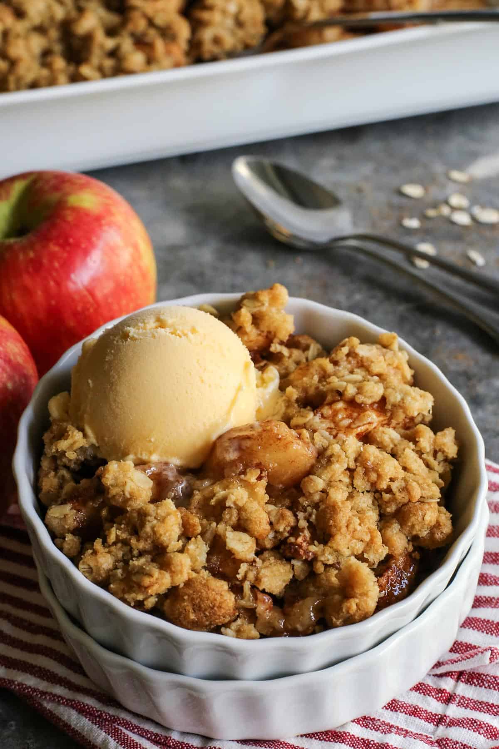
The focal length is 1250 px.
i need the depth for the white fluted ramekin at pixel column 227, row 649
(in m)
0.313
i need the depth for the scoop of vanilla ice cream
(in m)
0.347
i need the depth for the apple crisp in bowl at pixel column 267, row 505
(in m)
0.336
